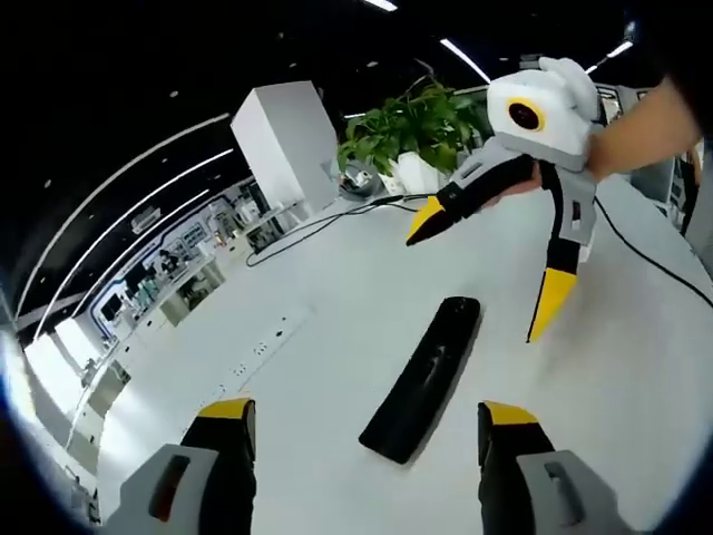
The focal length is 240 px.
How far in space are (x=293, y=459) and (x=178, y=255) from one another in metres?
5.303

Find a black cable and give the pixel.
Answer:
[335,217]

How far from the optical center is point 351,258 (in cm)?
42.0

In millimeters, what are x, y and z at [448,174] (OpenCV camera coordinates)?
(198, -282, 522)

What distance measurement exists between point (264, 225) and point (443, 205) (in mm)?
3545

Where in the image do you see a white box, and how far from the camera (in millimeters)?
[292, 145], 2546 millimeters

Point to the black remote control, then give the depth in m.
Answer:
(423, 379), 0.159 m

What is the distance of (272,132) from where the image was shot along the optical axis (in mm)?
2338

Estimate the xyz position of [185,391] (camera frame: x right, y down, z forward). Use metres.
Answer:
(-0.303, 0.173, 0.271)

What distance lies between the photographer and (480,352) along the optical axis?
168 mm

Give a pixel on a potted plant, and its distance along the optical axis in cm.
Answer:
(418,134), 44.0 cm

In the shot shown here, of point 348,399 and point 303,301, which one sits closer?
point 348,399

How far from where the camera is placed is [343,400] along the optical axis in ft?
0.597

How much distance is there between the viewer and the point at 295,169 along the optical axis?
2.645m

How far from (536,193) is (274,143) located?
3093 millimetres

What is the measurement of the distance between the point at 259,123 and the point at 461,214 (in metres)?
3.409

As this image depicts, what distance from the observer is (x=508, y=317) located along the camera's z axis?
0.182m

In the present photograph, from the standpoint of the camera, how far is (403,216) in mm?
498

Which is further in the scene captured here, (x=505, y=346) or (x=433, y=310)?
(x=433, y=310)

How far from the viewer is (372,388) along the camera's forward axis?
18.3cm

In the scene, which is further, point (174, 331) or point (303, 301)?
point (174, 331)
